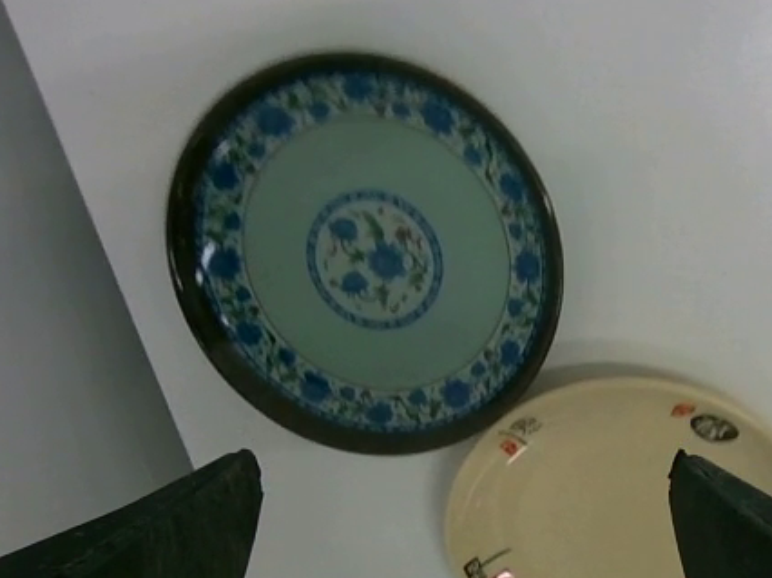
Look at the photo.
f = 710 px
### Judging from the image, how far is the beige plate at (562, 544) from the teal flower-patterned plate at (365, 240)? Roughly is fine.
15 centimeters

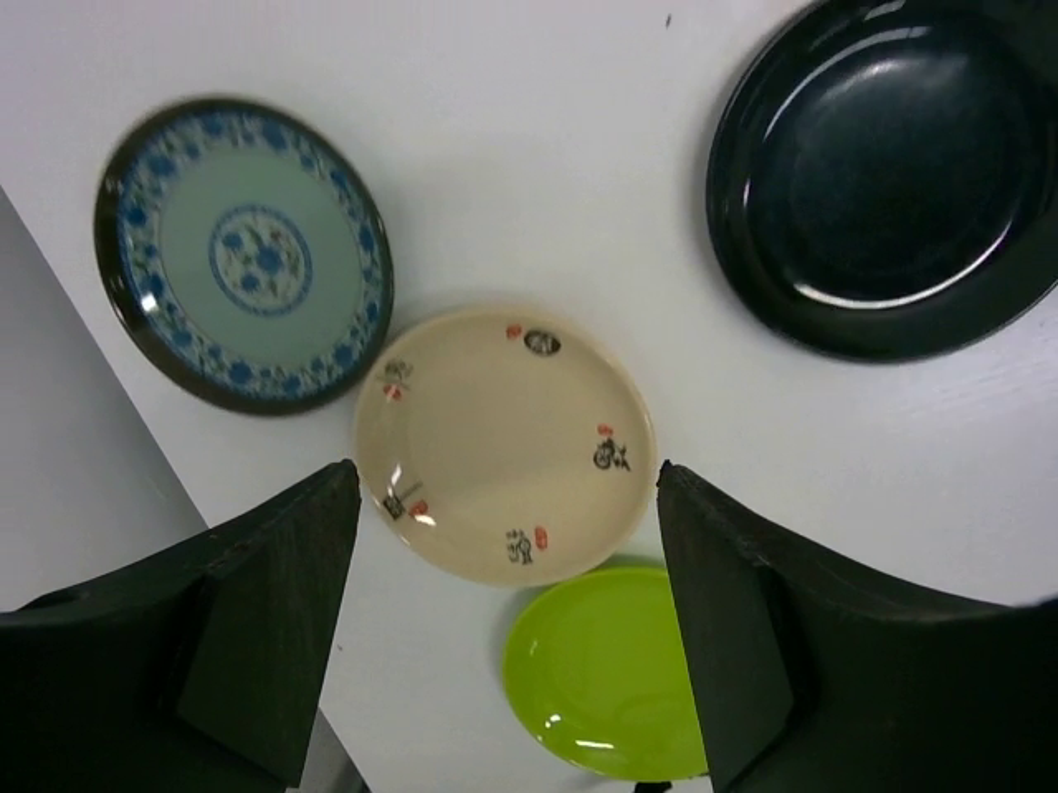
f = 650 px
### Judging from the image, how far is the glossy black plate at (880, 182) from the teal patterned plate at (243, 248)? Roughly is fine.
29 centimeters

